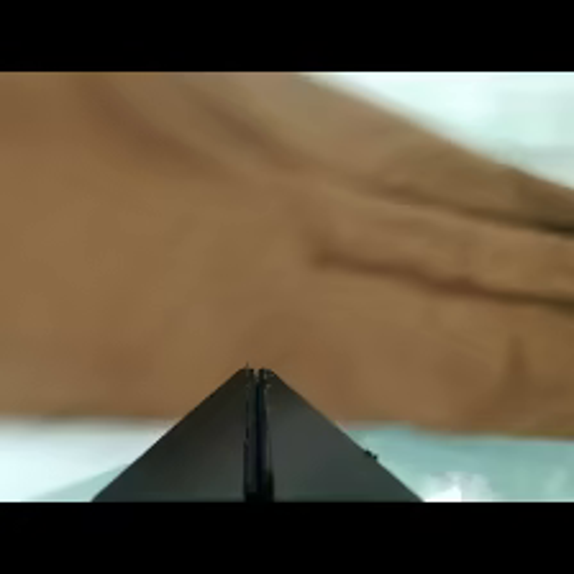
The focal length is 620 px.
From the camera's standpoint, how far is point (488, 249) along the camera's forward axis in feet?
1.269

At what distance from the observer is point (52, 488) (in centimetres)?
26.4

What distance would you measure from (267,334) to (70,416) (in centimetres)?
10.4

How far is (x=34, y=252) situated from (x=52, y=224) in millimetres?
14

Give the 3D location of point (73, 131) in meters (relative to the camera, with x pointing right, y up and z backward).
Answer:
(-0.086, 0.073, -0.271)

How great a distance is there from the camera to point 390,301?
0.353 metres

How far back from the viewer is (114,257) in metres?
0.279

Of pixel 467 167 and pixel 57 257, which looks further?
pixel 467 167

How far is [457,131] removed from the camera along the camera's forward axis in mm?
384

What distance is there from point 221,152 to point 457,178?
160 mm

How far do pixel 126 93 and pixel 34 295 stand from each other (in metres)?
0.101

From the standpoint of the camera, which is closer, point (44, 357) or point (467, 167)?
point (44, 357)

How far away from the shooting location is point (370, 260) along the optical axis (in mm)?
347

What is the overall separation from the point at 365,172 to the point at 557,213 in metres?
0.161

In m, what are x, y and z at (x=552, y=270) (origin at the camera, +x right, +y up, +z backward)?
(0.190, 0.018, -0.411)

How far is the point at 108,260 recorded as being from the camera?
0.912 ft

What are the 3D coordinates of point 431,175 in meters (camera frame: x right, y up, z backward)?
(0.099, 0.074, -0.372)

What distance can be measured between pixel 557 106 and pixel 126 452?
0.369 metres

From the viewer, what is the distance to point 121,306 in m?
0.280

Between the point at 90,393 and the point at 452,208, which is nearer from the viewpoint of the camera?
the point at 90,393

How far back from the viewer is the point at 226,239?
1.005 ft
